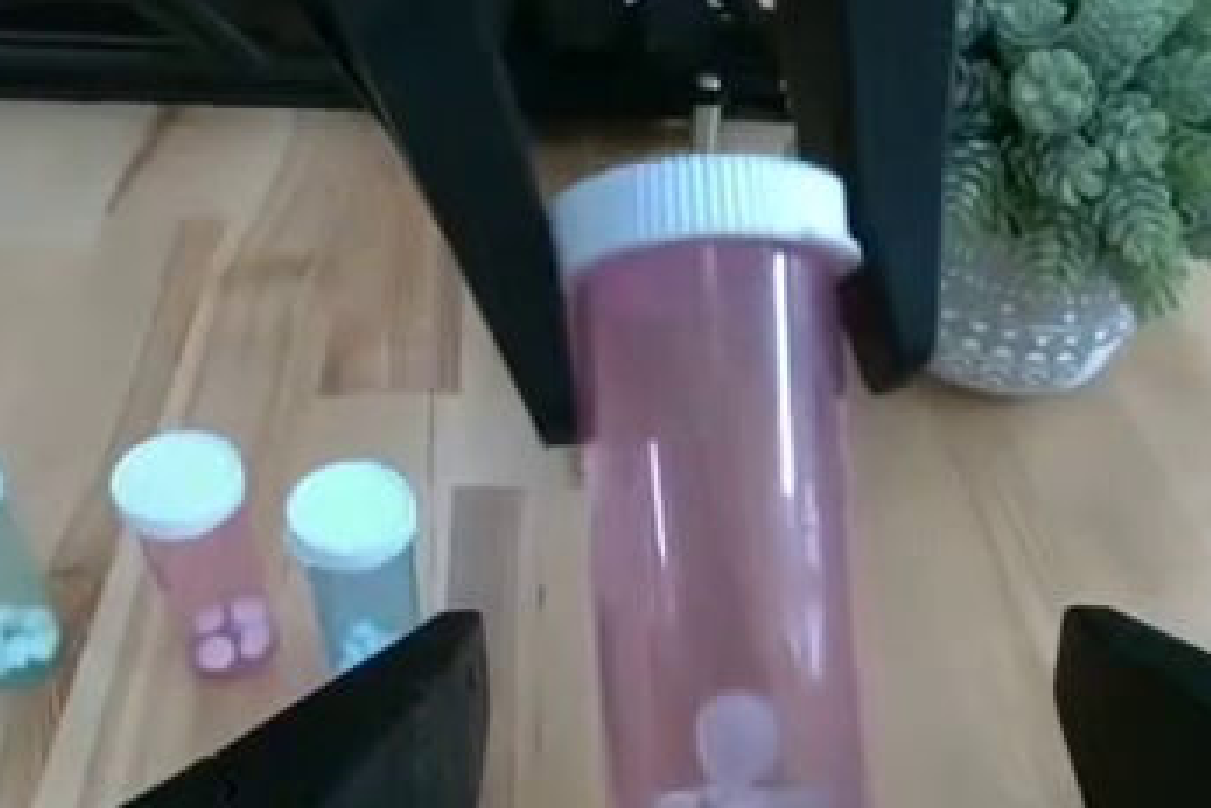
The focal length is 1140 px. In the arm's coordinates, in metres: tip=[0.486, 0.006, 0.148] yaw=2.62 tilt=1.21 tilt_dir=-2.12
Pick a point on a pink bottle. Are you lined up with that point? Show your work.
Pink bottle: at (712, 253)
Spot straight below the gripper: (795, 652)
Offset right in the image ~ -0.011 m
Offset up in the image ~ 0.023 m
Image right, in the arm's axes = (cos(yaw), sin(yaw)) = (cos(2.62), sin(2.62)) = (-0.867, 0.498)
Image up, in the arm's axes = (-sin(yaw), cos(yaw)) = (-0.498, -0.867)
Move = offset right * image right + offset up * image up = -0.011 * (-0.867, 0.498) + 0.023 * (-0.498, -0.867) = (-0.002, -0.025) m
Goal = tip + move = (0.486, 0.006) + (-0.002, -0.025) = (0.484, -0.019) m
Length of the move = sqrt((-0.002)**2 + (-0.025)**2) = 0.025 m
Lined up (within 0.02 m)? 0.025 >= 0.02, so no
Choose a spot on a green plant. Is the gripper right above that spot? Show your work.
Green plant: at (1132, 103)
Spot straight below the gripper: (795, 652)
Offset right in the image ~ 0.107 m
Offset up in the image ~ 0.213 m
Image right, in the arm's axes = (cos(yaw), sin(yaw)) = (cos(2.62), sin(2.62)) = (-0.867, 0.498)
Image up, in the arm's axes = (-sin(yaw), cos(yaw)) = (-0.498, -0.867)
Move = offset right * image right + offset up * image up = 0.107 * (-0.867, 0.498) + 0.213 * (-0.498, -0.867) = (-0.199, -0.131) m
Goal = tip + move = (0.486, 0.006) + (-0.199, -0.131) = (0.287, -0.125) m
Length of the move = sqrt((-0.199)**2 + (-0.131)**2) = 0.238 m
Lined up (within 0.02 m)? 0.238 >= 0.02, so no
